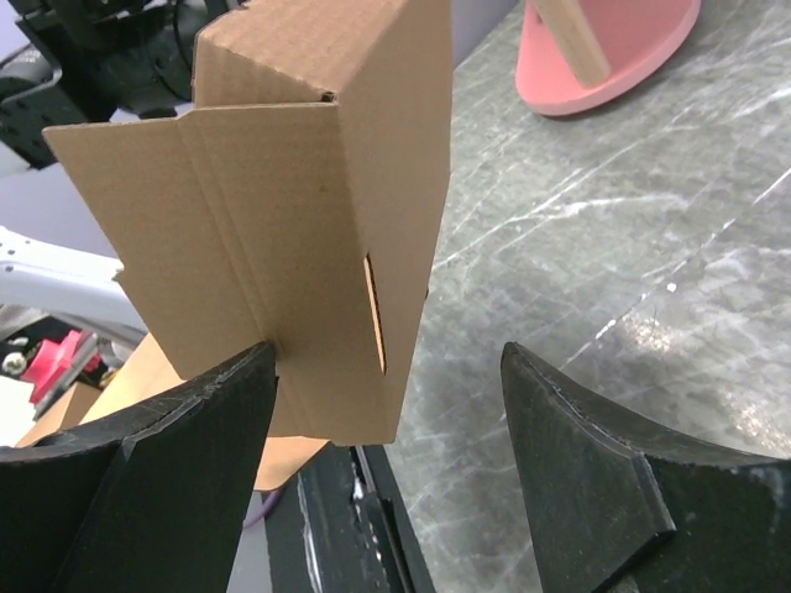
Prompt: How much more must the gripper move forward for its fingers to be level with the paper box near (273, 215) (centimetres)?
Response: 1.4 centimetres

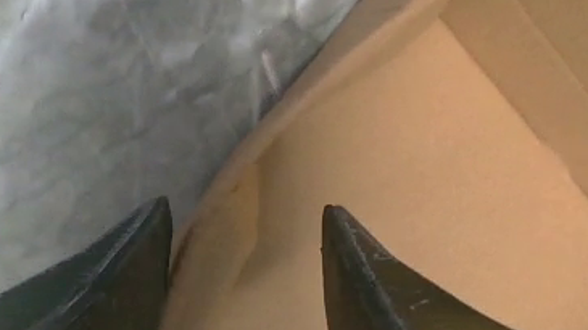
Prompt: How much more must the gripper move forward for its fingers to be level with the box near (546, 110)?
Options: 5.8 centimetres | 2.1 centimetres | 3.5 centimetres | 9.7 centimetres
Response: 5.8 centimetres

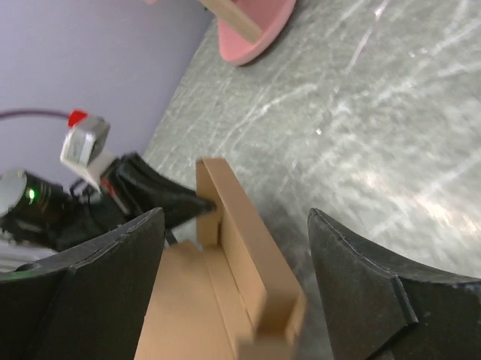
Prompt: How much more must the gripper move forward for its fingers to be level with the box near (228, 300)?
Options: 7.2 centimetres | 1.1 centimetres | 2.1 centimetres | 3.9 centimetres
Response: 2.1 centimetres

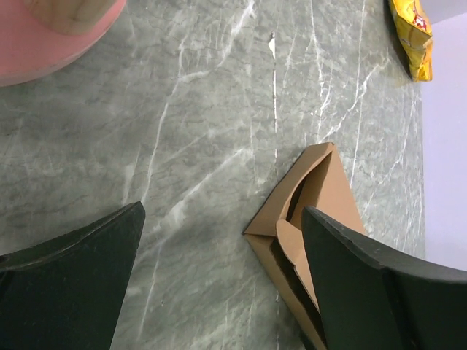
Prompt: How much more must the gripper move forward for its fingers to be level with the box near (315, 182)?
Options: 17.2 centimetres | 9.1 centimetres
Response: 9.1 centimetres

